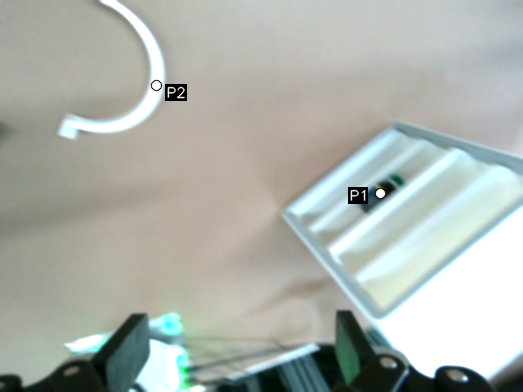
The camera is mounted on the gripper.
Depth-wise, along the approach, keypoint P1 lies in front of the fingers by 36.0 cm.
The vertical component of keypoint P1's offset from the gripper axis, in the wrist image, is 4.1 cm up.
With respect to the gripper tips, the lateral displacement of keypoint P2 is 13.5 cm left.
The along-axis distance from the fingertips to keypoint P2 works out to 27.6 cm.
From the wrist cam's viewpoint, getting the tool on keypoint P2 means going up.
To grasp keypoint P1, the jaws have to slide right.
